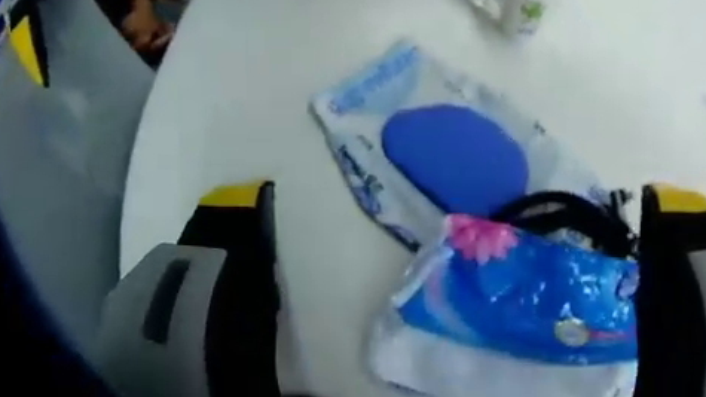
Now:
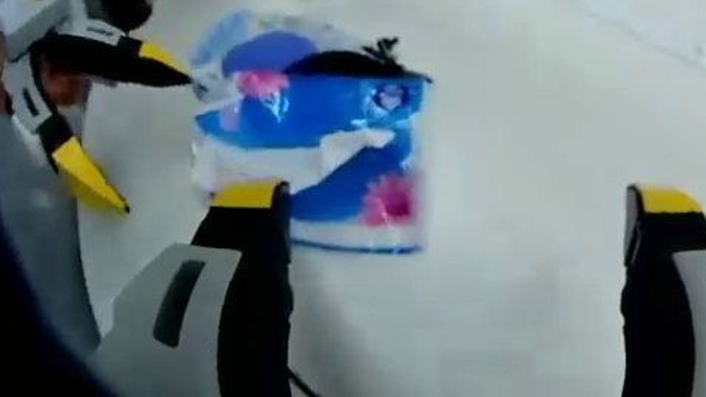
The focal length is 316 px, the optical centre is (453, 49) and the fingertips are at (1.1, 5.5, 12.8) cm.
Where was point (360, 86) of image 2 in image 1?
[603, 274]
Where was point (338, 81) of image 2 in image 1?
[580, 258]
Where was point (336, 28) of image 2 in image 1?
[550, 136]
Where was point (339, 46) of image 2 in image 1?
[562, 179]
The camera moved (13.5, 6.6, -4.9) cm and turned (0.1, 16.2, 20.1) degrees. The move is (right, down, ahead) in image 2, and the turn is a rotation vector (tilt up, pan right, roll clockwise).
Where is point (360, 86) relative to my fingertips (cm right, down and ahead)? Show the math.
Same point in image 1: (603, 274)
Lens distortion: too large to triangulate
Depth ≈ 19.0 cm
Right of the camera ≈ -5.8 cm
Down from the camera ≈ 2.3 cm
From the fingertips = (right, down, depth) − fingertips = (-5.8, 2.3, 19.0) − (1.1, 5.5, 12.8) = (-6.9, -3.2, 6.2) cm
Between the fingers? no
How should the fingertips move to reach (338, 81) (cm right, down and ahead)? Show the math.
Same point in image 1: (580, 258)
Lens distortion: too large to triangulate
Depth ≈ 19.4 cm
Right of the camera ≈ -7.4 cm
Down from the camera ≈ 2.0 cm
From the fingertips = (right, down, depth) − fingertips = (-7.4, 2.0, 19.4) − (1.1, 5.5, 12.8) = (-8.5, -3.5, 6.6) cm
Between the fingers? no
